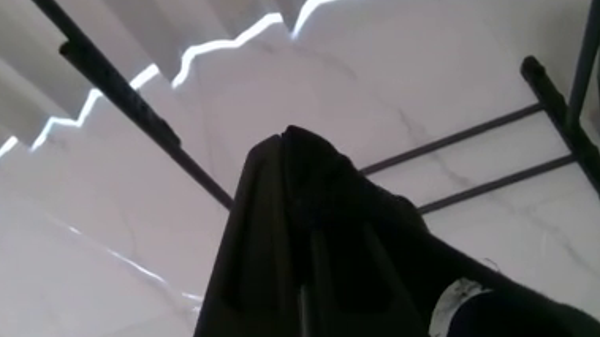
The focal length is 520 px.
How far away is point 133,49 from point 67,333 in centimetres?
80.7

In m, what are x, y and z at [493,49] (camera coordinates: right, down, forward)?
(0.476, -0.296, 1.335)

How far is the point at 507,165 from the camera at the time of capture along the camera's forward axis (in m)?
1.187

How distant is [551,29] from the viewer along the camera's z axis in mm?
1313

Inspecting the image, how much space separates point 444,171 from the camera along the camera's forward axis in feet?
4.010

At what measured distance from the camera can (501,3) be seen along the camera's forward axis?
138.8cm

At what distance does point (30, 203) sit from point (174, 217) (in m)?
0.533

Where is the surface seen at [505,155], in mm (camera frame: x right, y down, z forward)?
(453, -29, 1200)

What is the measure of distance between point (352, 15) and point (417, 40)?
214 mm

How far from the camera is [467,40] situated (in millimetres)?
1368

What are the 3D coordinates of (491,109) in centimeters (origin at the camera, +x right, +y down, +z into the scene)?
(44.5, -13.8, 126.2)

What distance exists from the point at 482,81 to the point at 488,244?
0.415 m

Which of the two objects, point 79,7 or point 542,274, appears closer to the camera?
point 542,274

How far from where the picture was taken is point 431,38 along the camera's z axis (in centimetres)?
140.2

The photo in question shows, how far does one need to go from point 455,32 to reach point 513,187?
1.511 ft

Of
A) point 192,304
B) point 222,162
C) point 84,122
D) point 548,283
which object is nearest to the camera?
point 548,283

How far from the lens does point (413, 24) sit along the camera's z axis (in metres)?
1.437

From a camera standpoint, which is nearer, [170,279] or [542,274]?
[542,274]

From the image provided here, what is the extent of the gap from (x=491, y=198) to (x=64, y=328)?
1095 millimetres

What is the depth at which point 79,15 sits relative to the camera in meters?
1.307

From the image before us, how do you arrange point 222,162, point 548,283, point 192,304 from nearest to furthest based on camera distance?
point 548,283 → point 192,304 → point 222,162

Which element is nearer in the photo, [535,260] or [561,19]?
[535,260]

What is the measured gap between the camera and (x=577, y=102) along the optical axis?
107.4cm
